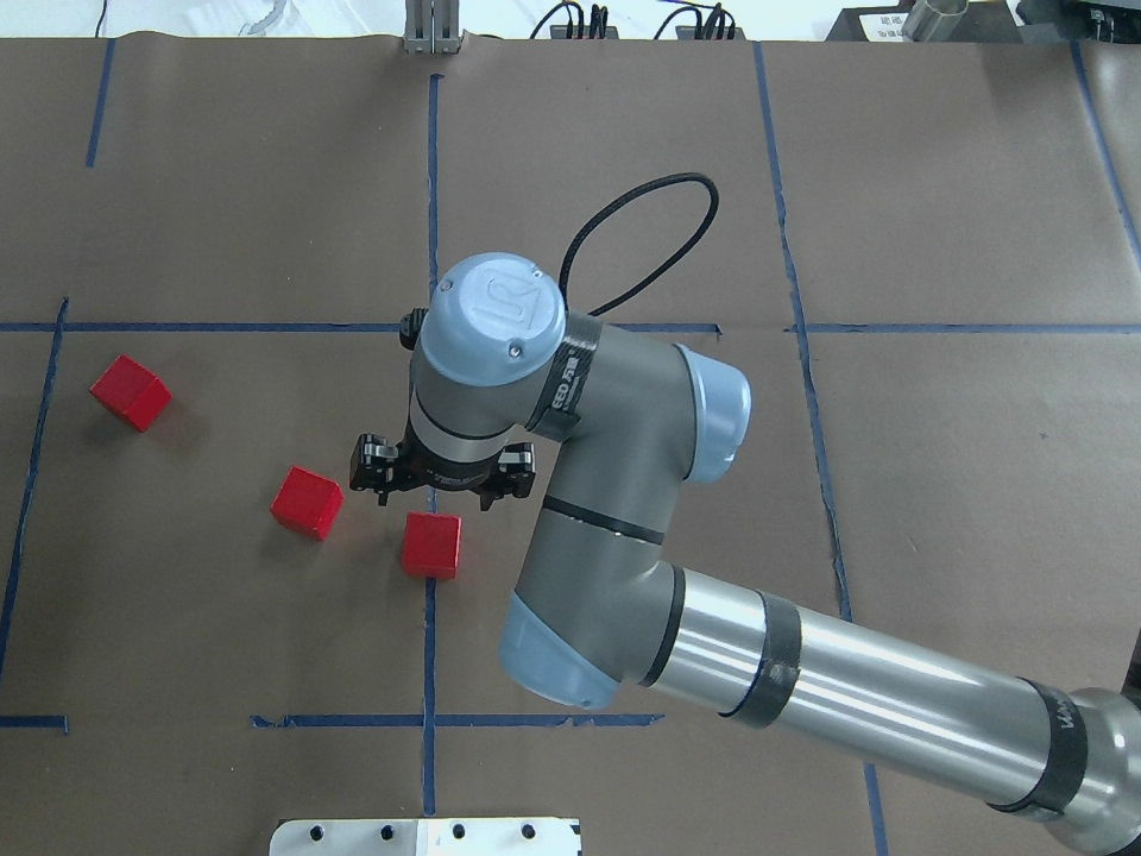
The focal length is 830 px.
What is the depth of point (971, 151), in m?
0.985
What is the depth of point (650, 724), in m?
0.759
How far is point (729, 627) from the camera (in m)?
0.468
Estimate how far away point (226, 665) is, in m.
0.771
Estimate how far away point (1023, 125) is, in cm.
99.2
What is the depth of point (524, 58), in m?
1.028
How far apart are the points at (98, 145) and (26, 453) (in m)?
0.380
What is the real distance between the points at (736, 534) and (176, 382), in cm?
59.2
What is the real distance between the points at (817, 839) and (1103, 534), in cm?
42.6
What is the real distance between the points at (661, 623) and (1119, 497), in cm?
66.6
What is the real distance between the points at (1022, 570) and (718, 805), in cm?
38.3
